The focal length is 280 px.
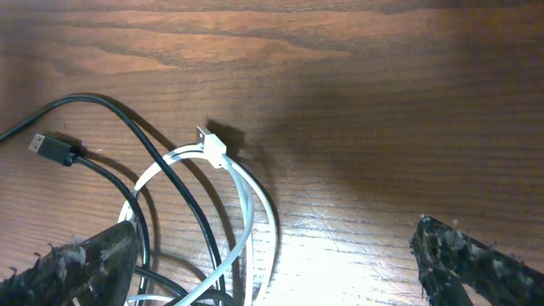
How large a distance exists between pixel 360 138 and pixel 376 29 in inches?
2.16

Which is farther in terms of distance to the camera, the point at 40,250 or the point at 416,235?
the point at 40,250

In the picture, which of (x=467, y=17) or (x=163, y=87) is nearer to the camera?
(x=467, y=17)

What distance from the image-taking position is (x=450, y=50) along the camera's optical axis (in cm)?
12.7

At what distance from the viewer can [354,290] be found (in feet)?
0.443

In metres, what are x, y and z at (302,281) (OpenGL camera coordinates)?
(0.017, -0.068, -0.143)

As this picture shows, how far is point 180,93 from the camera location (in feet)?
0.560

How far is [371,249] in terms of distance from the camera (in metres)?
0.134

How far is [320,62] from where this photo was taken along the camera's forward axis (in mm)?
145

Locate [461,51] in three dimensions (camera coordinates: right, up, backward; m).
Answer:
(0.088, 0.046, -0.125)

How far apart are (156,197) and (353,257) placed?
121 mm

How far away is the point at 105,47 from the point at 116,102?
0.041m

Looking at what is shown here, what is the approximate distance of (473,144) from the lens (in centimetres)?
12.2

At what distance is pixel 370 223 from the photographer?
0.134m

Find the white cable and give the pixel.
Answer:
(219, 157)

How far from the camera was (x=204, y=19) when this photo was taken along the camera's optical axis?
6.59 inches

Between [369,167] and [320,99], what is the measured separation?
0.042 meters

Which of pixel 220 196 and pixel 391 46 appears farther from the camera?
pixel 220 196
